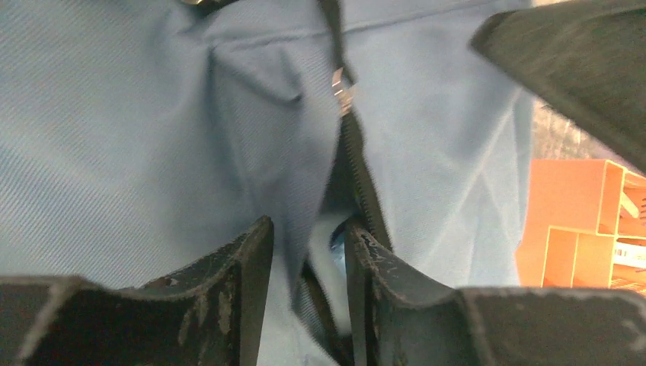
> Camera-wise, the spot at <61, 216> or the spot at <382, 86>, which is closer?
The spot at <61, 216>
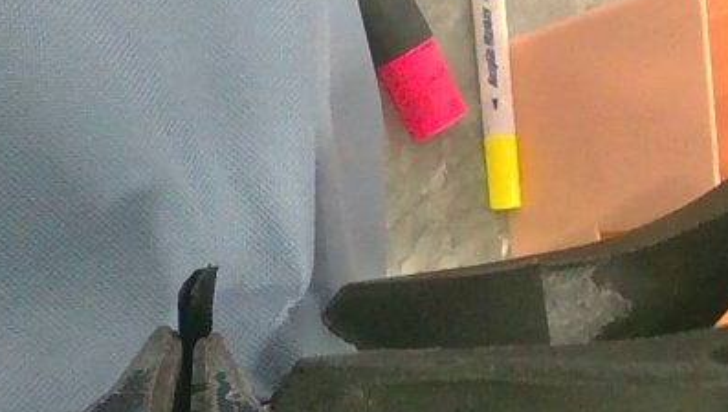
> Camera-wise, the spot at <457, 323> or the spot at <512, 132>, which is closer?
The spot at <457, 323>
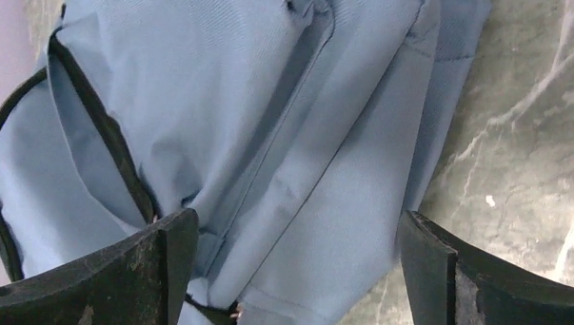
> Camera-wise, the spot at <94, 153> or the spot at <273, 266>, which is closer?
The spot at <273, 266>
